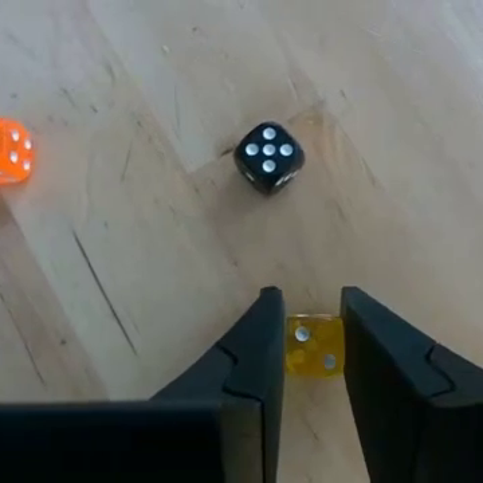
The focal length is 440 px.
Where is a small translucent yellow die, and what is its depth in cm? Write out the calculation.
Location: (315, 344)
Edges: (315, 314), (315, 377)
Apparent size = 377 - 314 = 63 px
Physical size ≈ 1.5 cm
Depth = focal length · physical size / apparent size = 440 · 1.5 / 63 = 10.5 cm
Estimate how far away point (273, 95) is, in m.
0.125
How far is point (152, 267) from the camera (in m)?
0.116
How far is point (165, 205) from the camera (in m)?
0.119
